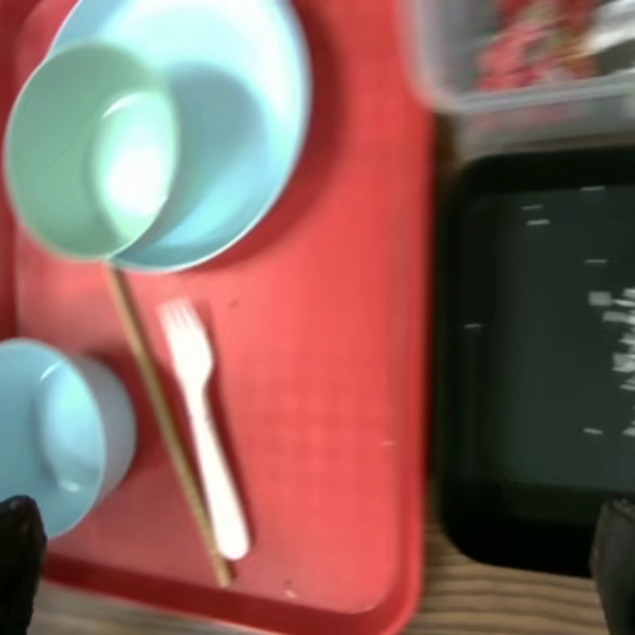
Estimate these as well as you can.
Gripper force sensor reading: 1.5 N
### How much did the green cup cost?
I can't tell the green cup's price from a photo.

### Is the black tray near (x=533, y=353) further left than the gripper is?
Nope.

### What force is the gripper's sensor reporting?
The gripper's sensor is reporting a force of 1.5 N.

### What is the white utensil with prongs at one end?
A fork

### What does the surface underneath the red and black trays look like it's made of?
Wood

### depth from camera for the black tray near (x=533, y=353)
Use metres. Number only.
0.285

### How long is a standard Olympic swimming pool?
50 metres

